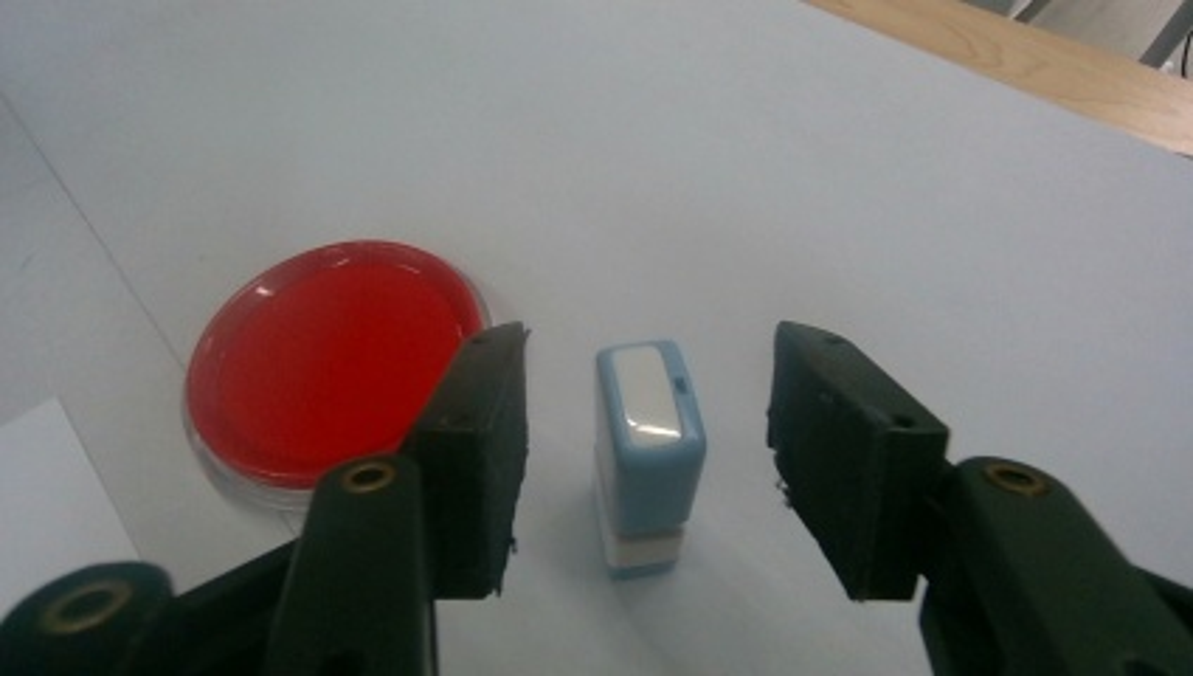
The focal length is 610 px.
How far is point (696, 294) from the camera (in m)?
0.187
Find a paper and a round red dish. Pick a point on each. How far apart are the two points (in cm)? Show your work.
Paper: pixel (63, 533), depth ≈ 14.8 cm
Round red dish: pixel (330, 345), depth ≈ 16.3 cm
Difference across the image ≈ 7.4 cm
Depth difference = 16.3 - 14.8 = 1.5 cm
Straight-line distance = √(difference across the image² + depth difference²) = √(7.4² + 1.5²) = 7.6 cm
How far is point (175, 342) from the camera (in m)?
0.181
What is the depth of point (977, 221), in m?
0.203
